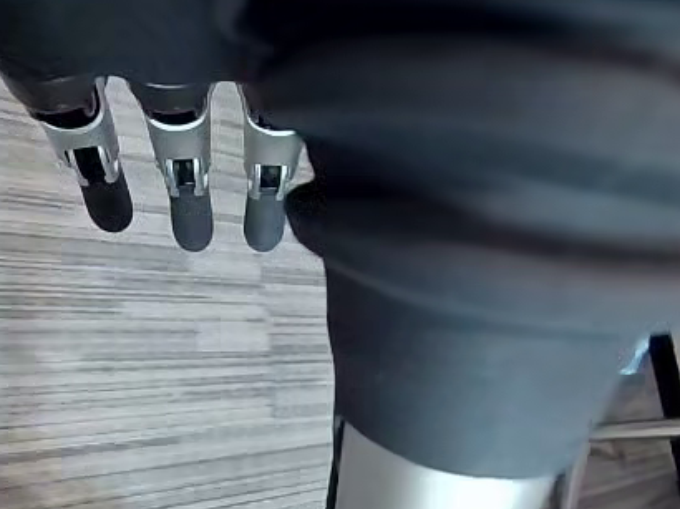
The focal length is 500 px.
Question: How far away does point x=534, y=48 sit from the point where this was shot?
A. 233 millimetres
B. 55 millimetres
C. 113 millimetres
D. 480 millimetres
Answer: B

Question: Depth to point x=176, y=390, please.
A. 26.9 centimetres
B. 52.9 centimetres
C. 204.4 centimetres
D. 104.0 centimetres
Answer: B

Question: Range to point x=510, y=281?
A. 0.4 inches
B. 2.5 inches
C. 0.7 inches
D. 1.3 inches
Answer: B

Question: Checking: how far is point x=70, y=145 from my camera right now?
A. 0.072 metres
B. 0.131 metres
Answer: B

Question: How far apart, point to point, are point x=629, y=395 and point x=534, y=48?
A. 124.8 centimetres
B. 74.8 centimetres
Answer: A

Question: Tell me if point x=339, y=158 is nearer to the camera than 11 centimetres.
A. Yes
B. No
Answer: A

